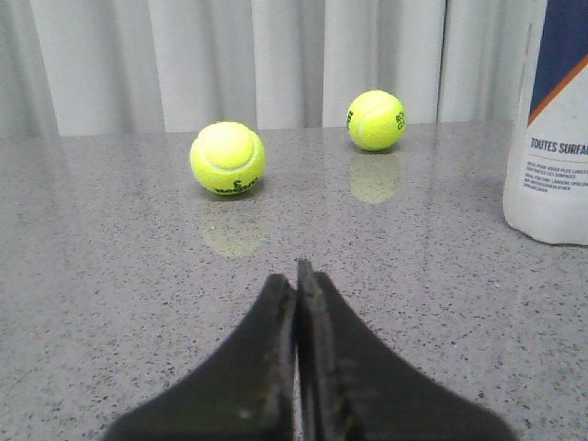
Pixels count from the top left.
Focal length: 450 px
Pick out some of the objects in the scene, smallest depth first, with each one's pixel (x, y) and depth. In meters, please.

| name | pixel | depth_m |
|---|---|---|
| white spray can | [545, 197] | 0.307 |
| yellow tennis ball | [227, 157] | 0.406 |
| yellow tennis ball | [376, 120] | 0.505 |

